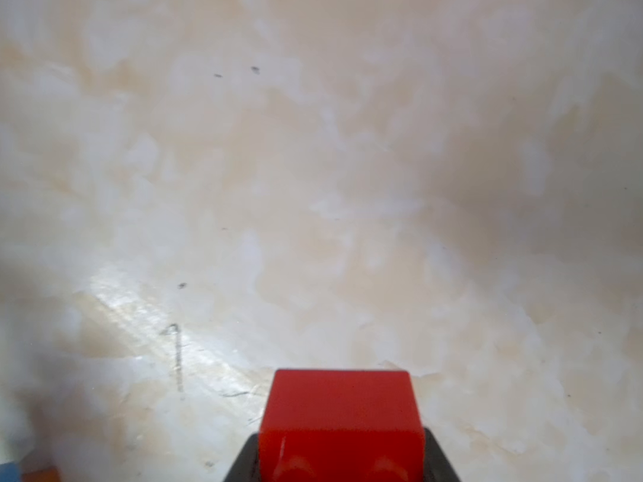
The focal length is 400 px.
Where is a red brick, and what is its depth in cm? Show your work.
Pixel: (340, 427)
Edge pixels: (261, 475), (422, 477)
Apparent size = √((422 - 261)² + (477 - 475)²) = 161 px
True size ≈ 3.2 cm
Depth = focal length · true size / apparent size = 400 · 3.2 / 161 = 8.0 cm
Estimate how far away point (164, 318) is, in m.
0.19
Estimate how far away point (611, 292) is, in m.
0.18
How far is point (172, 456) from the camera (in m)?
0.19
